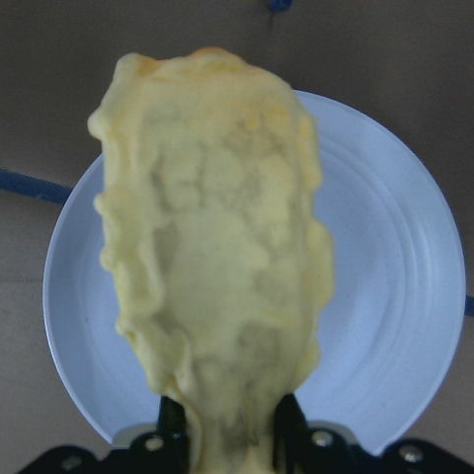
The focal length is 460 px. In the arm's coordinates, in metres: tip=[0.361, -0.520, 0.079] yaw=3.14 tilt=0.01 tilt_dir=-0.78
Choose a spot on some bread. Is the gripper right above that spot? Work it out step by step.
Bread: pixel (213, 268)
Spot straight below the gripper: (224, 402)
Gap right in the image ≈ -0.004 m
Gap up in the image ≈ 0.053 m
Image right, in the arm's axes = (cos(yaw), sin(yaw)) = (cos(3.14), sin(3.14)) = (-1.000, 0.002)
Image up, in the arm's axes = (-sin(yaw), cos(yaw)) = (-0.002, -1.000)
Move = gap right × image right + gap up × image up = -0.004 × (-1.000, 0.002) + 0.053 × (-0.002, -1.000) = (0.004, -0.053) m
New position = tip + move = (0.361, -0.520) + (0.004, -0.053) = (0.365, -0.573) m
Distance to move = √(0.004² + (-0.053)²) = 0.053 m
Lined up (within 0.02 m)? 0.053 ≥ 0.02, so no
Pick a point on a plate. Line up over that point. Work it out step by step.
Plate: pixel (396, 286)
Spot straight below the gripper: (224, 402)
Gap right in the image ≈ 0.095 m
Gap up in the image ≈ 0.021 m
Image right, in the arm's axes = (cos(yaw), sin(yaw)) = (cos(3.14), sin(3.14)) = (-1.000, 0.002)
Image up, in the arm's axes = (-sin(yaw), cos(yaw)) = (-0.002, -1.000)
Move = gap right × image right + gap up × image up = 0.095 × (-1.000, 0.002) + 0.021 × (-0.002, -1.000) = (-0.095, -0.021) m
New position = tip + move = (0.361, -0.520) + (-0.095, -0.021) = (0.266, -0.541) m
Distance to move = √((-0.095)² + (-0.021)²) = 0.097 m
Already lined up (within 0.02 m)? 0.097 ≥ 0.02, so no
